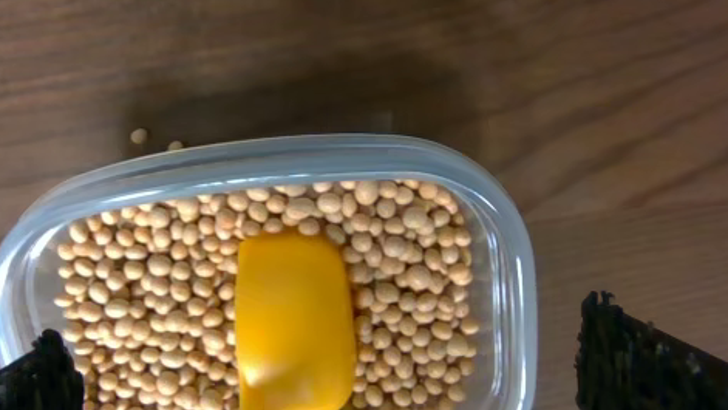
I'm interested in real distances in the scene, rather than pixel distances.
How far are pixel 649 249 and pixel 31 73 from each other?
0.276m

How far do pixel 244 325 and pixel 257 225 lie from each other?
0.032m

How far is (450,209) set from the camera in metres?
0.162

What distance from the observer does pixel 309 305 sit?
0.157m

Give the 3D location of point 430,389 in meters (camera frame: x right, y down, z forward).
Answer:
(0.022, 0.064, 0.179)

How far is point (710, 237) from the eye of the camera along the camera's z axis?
9.50 inches

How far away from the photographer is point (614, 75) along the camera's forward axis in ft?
0.702

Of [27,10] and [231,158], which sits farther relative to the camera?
[27,10]

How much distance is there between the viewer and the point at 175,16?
186 millimetres

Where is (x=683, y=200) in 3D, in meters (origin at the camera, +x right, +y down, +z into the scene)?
(0.139, -0.002, 0.234)

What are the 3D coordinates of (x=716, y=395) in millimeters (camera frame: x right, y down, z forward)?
(45, 24, 71)

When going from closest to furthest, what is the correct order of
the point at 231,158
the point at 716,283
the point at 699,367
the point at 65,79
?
the point at 699,367 → the point at 231,158 → the point at 65,79 → the point at 716,283

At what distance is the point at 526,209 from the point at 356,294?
96 millimetres

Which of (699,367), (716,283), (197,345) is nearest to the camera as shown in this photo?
(699,367)

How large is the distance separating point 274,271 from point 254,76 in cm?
8.4

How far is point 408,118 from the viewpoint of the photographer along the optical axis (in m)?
0.209

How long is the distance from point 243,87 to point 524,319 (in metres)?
0.132

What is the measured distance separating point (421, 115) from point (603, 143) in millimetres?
79

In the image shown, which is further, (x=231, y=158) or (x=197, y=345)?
(x=197, y=345)

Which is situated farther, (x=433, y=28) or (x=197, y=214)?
(x=433, y=28)

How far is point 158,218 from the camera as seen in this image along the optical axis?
0.154 metres

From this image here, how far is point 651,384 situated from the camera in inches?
3.17

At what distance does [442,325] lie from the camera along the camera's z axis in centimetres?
17.3
